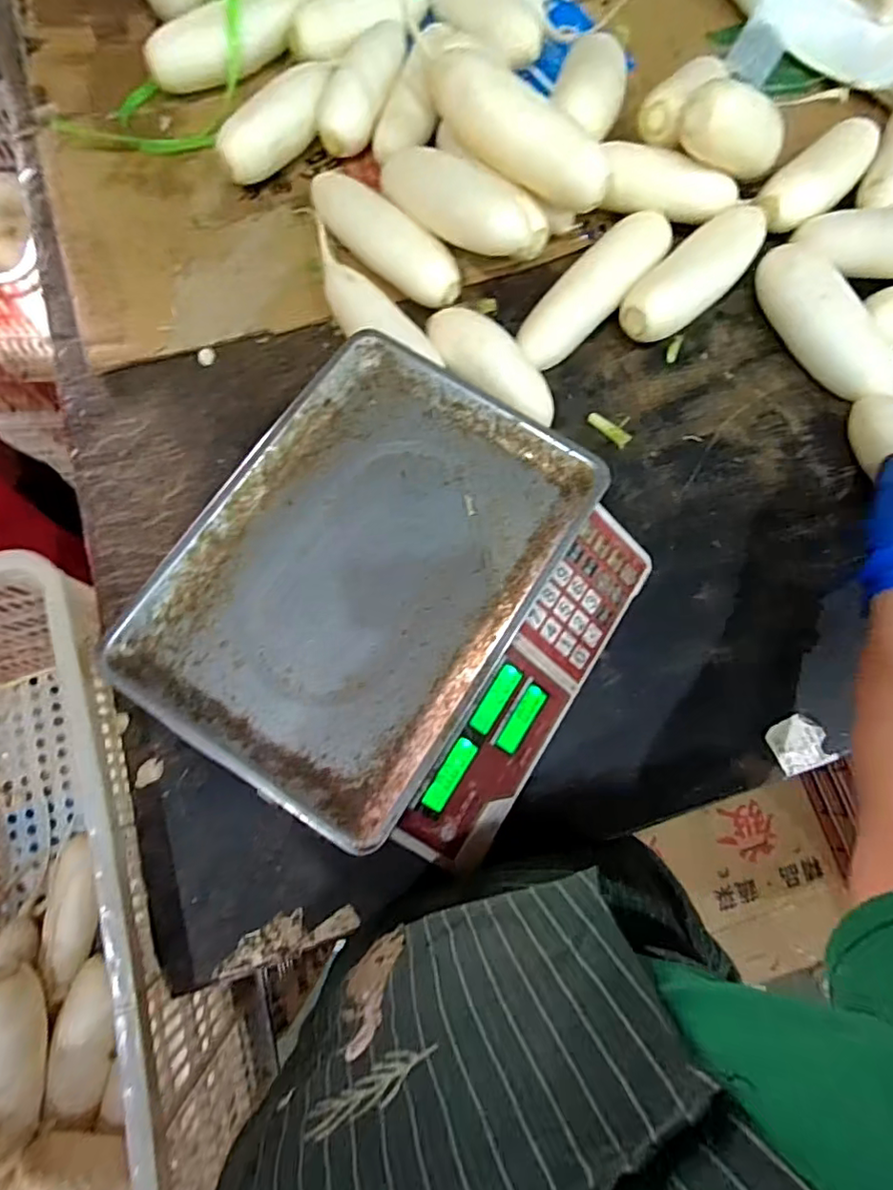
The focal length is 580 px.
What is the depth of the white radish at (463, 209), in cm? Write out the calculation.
Edge pixels: (387, 159), (539, 253)
True size ~ 16.8 cm
Apparent size = sqrt((539 - 387)**2 + (253 - 159)**2) = 179 px
Distance from the camera = focal length * true size / apparent size = 580 * 16.8 / 179 = 54.4 cm
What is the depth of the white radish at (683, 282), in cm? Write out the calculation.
Edge pixels: (627, 337), (764, 212)
True size ~ 18.6 cm
Apparent size = sqrt((764 - 627)**2 + (337 - 212)**2) = 185 px
Distance from the camera = focal length * true size / apparent size = 580 * 18.6 / 185 = 58.3 cm
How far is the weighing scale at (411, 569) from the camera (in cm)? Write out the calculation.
Edge pixels: (515, 413), (259, 797)
True size ~ 37.9 cm
Apparent size = sqrt((515 - 259)**2 + (797 - 413)**2) = 462 px
Distance from the camera = focal length * true size / apparent size = 580 * 37.9 / 462 = 47.6 cm
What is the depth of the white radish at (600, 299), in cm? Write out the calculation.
Edge pixels: (525, 355), (664, 217)
True size ~ 19.9 cm
Apparent size = sqrt((664 - 525)**2 + (355 - 217)**2) = 196 px
Distance from the camera = focal length * true size / apparent size = 580 * 19.9 / 196 = 58.9 cm
